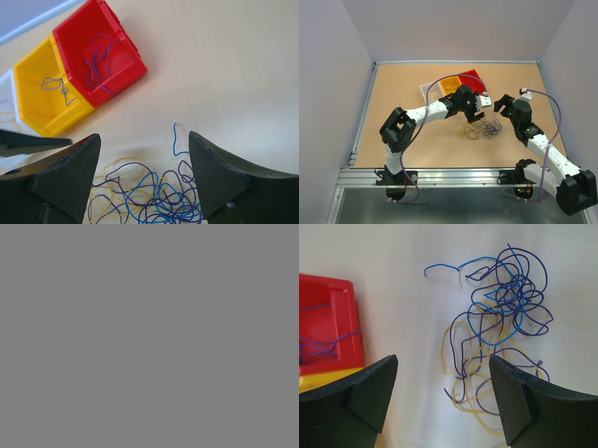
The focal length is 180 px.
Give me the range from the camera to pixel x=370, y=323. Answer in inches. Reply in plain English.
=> Roughly 10.7 in.
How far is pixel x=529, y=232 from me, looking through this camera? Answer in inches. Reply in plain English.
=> Around 9.8 in.
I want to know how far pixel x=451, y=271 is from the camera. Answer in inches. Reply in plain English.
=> Close to 10.3 in.
